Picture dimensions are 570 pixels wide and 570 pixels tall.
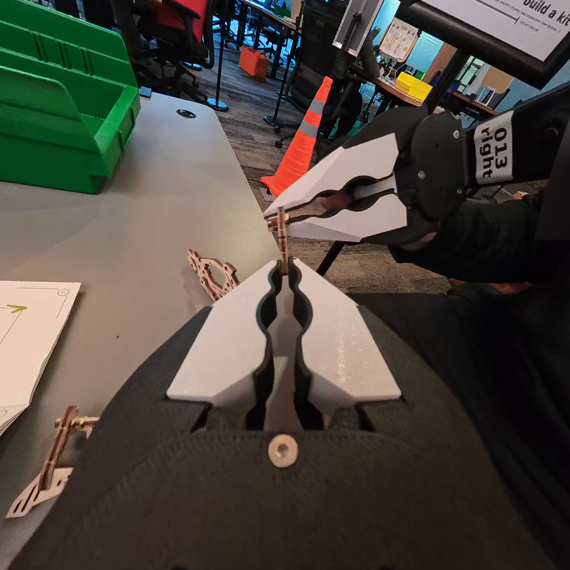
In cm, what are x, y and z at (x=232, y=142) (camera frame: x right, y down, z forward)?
(-45.7, -123.8, 208.5)

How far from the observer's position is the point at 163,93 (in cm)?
211.4

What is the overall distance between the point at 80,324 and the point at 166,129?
36.8 cm

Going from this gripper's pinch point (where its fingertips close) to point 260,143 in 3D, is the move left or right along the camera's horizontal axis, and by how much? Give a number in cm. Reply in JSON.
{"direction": "left", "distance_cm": 23.2}

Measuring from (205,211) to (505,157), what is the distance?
11.04 inches

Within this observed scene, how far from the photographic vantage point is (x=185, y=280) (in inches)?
8.87

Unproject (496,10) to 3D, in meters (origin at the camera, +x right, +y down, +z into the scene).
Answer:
(0.294, -0.381, 0.332)

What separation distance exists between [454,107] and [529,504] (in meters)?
4.392

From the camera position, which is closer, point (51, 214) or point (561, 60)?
point (51, 214)

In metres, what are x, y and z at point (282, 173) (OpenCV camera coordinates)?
(-0.018, -0.776, 1.669)

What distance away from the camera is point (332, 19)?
170.0cm

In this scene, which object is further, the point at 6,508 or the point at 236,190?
the point at 236,190

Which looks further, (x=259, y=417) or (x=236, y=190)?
(x=236, y=190)

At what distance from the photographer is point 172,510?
0.136ft

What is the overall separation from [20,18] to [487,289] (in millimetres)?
723

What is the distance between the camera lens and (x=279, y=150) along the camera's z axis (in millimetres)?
2312

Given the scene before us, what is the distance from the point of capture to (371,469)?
46 millimetres

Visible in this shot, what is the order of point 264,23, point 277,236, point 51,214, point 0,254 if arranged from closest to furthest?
point 0,254, point 51,214, point 277,236, point 264,23

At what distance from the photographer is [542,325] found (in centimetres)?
25.0

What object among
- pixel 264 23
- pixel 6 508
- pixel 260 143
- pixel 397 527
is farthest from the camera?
pixel 264 23

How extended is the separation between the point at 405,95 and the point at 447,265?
7.260 ft

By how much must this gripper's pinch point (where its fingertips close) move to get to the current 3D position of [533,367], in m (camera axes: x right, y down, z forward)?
(0.261, 0.102, 0.099)

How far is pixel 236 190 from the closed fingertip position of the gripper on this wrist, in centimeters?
24.3

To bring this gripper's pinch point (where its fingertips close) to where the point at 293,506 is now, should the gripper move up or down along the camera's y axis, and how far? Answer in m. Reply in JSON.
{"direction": "down", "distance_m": 0.054}

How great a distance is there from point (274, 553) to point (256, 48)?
655.7 centimetres

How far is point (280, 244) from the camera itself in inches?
5.46

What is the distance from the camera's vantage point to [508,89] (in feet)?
9.778
